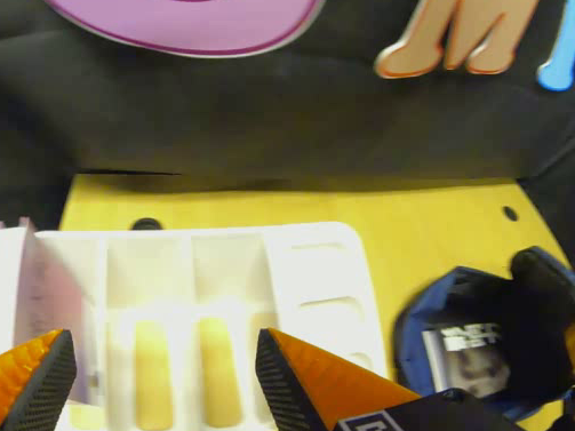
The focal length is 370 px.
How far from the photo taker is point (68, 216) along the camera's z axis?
0.504 m

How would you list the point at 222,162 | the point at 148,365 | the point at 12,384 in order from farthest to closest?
the point at 222,162 > the point at 148,365 > the point at 12,384

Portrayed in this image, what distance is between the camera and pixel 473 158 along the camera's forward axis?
67.8cm

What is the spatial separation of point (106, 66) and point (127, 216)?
293mm

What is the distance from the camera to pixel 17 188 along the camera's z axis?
440 millimetres

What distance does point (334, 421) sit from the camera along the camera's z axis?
91mm

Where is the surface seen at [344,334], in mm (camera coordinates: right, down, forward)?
(65, 135, 356)

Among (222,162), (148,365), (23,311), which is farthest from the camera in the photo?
(222,162)

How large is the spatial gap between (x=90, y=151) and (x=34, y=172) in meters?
0.112

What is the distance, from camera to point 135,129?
0.418m

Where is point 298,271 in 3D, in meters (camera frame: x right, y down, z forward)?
(0.013, 0.064, 0.371)

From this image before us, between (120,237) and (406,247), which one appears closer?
(120,237)

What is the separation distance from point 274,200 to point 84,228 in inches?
12.67

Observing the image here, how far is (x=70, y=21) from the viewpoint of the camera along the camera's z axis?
0.253 metres

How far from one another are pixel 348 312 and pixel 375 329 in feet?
0.119

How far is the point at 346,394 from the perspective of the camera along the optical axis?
10.7cm

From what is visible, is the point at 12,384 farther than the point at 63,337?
No

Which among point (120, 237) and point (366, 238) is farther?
point (366, 238)

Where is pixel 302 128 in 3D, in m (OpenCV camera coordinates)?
(0.023, -0.129, 0.479)

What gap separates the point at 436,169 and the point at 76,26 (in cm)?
65.4

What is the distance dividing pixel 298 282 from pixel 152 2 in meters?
0.332

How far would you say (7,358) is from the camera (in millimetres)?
95

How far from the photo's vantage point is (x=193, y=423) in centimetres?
38.0
